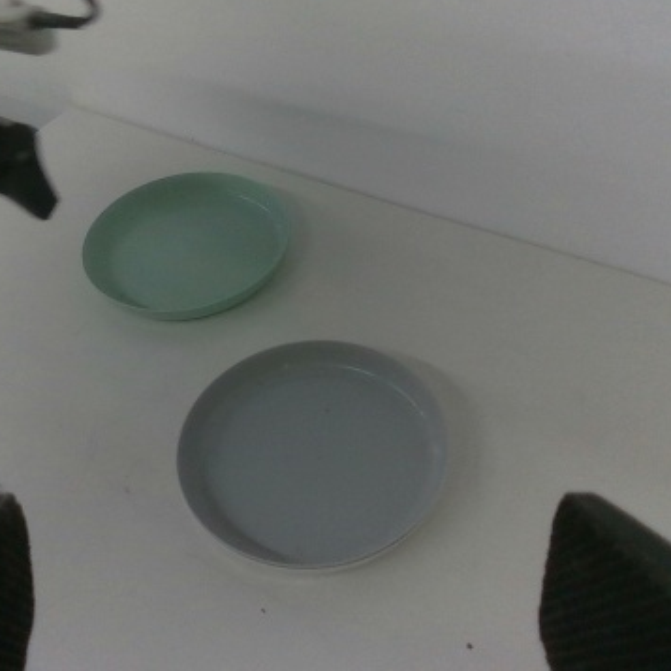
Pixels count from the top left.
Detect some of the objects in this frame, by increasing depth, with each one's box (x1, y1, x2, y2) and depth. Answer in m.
- gray plate: [177, 342, 445, 568], 0.589 m
- green plate: [83, 173, 291, 320], 0.763 m

